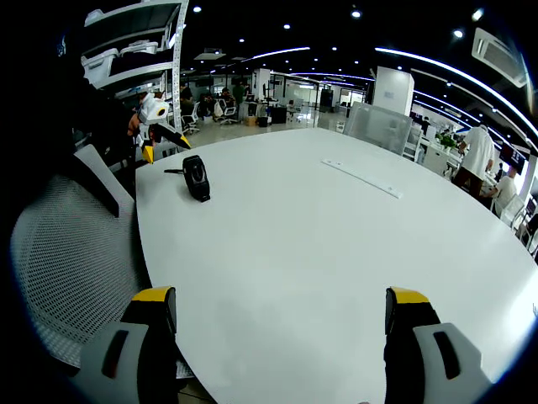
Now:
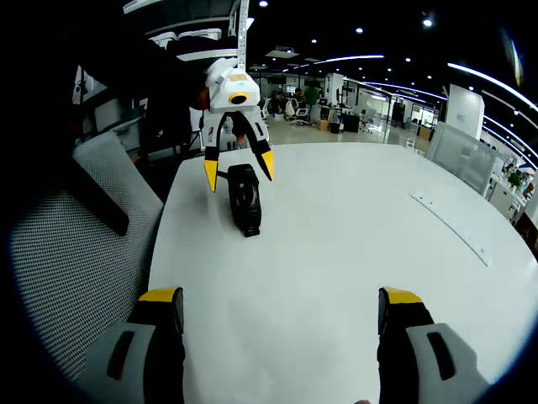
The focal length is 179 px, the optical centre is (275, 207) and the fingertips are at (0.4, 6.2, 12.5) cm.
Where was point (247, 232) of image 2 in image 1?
[202, 198]
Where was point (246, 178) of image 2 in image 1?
[197, 163]
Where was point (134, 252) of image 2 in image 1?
[124, 234]
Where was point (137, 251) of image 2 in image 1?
[125, 233]
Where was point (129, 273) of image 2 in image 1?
[123, 255]
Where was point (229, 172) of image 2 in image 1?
[184, 162]
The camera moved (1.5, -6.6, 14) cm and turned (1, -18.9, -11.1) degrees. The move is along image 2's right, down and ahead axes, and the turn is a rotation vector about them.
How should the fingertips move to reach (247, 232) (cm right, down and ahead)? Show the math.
Match in image 1: (202, 198)
Lens distortion: small
Without the rotation = (202, 198) rotated by (-1, 18.9, 11.1) degrees = (267, 194)
Disparity in y = 194 − 232 = -38 px
Pixels from centre = 194 − 207 = -13 px
Depth = (focal length × move down − pixels from centre × move ahead) / disparity = (179 × (-6.6) − (-13) × 14) / (-38) = (-1181.4 − (-182)) / (-38) = -999.4 / (-38) = 26.3 cm
Right of the camera ≈ -4.2 cm
Down from the camera ≈ 3.8 cm
Offset = (right, down, depth) − fingertips = (-4.2, 3.8, 26.3) − (0.4, 6.2, 12.5) = (-4.6, -2.4, 13.8) cm
If I closed now, would that point be between the fingertips? no
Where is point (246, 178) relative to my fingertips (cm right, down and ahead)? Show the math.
Match in image 1: (197, 163)
Lens distortion: too large to triangulate
Depth by eye ≈ 25.6 cm
Right of the camera ≈ -4.3 cm
Down from the camera ≈ -4.1 cm
Offset = (right, down, depth) − fingertips = (-4.3, -4.1, 25.6) − (0.4, 6.2, 12.5) = (-4.7, -10.3, 13.1) cm
If I closed now, would that point be between the fingertips? no
